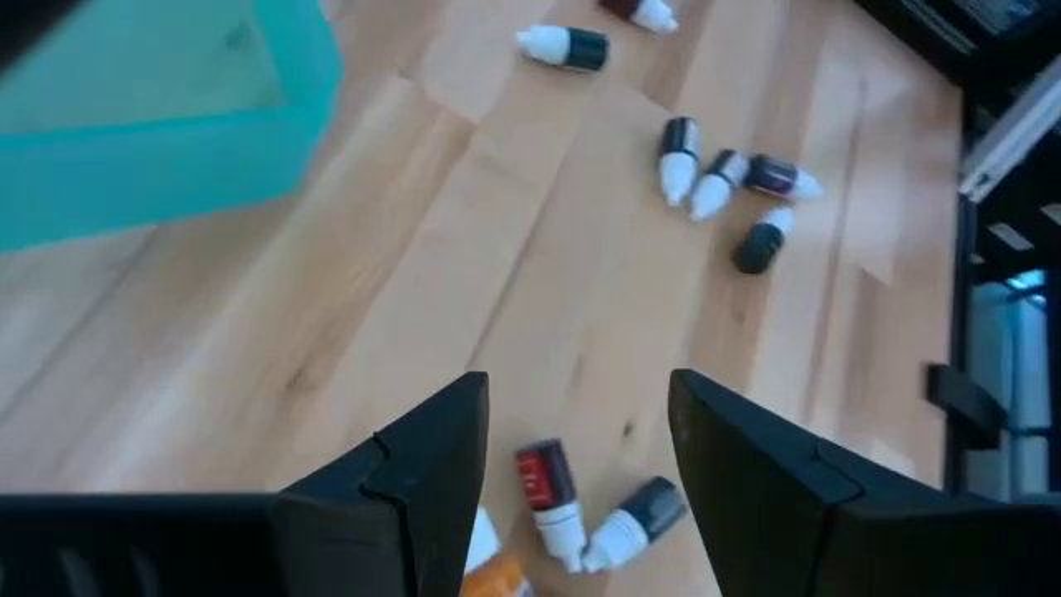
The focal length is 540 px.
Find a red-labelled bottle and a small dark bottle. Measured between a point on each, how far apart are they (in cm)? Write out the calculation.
Red-labelled bottle: pixel (551, 495), depth ~ 19.8 cm
Small dark bottle: pixel (760, 246), depth ~ 28.0 cm
Gap in the image plane ~ 15.1 cm
Depth gap = 28.0 - 19.8 = 8.2 cm
Straight-line distance = sqrt(gap in the image plane**2 + depth gap**2) = sqrt(15.1**2 + 8.2**2) = 17.2 cm
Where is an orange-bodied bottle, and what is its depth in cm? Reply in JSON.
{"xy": [491, 571], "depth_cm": 17.0}
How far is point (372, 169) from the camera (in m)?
0.226
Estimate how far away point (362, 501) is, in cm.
5.7
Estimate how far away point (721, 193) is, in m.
0.280
